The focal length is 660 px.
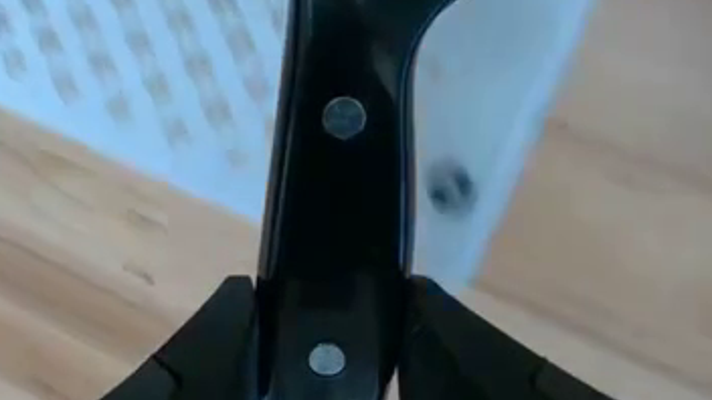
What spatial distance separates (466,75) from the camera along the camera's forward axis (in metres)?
0.138

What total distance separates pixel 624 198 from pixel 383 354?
0.197 metres

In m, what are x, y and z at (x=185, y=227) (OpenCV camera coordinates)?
(-0.081, 0.013, 0.306)

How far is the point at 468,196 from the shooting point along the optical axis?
0.142 meters

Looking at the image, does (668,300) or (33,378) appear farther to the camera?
(33,378)

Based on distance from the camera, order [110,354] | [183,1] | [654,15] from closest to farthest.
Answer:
[183,1]
[654,15]
[110,354]

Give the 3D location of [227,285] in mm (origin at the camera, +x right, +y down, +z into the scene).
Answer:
(-20, 13, 101)

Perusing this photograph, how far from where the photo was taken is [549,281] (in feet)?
0.911

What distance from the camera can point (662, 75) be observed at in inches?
10.16

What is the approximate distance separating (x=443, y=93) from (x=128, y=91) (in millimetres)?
73

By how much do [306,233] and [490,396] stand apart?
1.35 inches

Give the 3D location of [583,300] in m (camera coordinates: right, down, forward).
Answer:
(0.089, 0.040, 0.276)

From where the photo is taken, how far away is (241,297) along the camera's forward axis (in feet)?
0.309

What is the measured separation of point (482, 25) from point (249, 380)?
89mm

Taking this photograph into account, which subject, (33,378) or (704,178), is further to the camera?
(33,378)

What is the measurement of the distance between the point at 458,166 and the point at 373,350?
5.5cm

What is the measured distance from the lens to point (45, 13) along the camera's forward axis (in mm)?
153

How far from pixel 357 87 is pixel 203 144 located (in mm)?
70

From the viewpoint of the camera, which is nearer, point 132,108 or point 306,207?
point 306,207

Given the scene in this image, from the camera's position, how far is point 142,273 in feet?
1.029

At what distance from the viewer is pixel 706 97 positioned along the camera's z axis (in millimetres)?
257

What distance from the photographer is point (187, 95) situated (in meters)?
0.149

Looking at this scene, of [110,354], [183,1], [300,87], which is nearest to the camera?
[300,87]
